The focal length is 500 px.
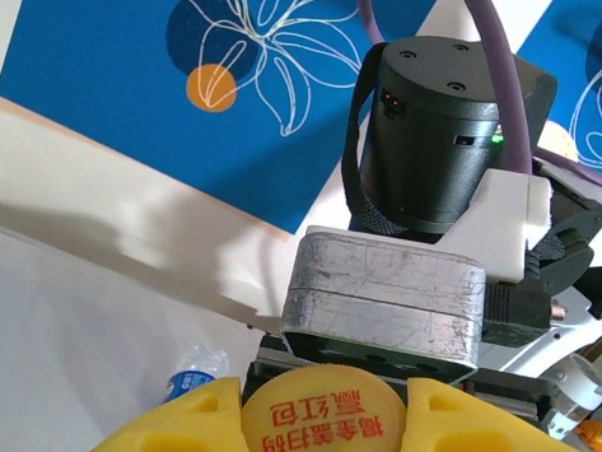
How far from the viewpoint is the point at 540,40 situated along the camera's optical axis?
1.979ft

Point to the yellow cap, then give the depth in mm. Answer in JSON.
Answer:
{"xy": [323, 436], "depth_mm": 73}

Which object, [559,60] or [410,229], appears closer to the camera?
[410,229]

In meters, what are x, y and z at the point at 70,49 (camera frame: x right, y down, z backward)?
(-0.272, -0.210, -0.599)

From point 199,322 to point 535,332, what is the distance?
0.596 metres

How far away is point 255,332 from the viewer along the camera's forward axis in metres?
0.701

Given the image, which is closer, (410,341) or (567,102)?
(410,341)

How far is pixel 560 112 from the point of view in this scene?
25.34 inches

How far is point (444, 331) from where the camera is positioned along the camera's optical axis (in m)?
0.094

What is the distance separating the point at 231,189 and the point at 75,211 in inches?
8.49

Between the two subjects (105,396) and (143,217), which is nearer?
(105,396)

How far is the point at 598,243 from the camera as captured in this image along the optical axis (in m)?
0.318

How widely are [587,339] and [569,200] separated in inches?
9.36

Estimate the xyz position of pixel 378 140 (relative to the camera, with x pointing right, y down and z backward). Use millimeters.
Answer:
(29, -32, -185)

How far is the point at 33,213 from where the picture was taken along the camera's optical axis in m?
0.693

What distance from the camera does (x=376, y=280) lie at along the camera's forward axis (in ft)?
0.323

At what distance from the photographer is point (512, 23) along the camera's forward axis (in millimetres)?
595

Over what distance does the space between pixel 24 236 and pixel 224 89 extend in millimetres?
331
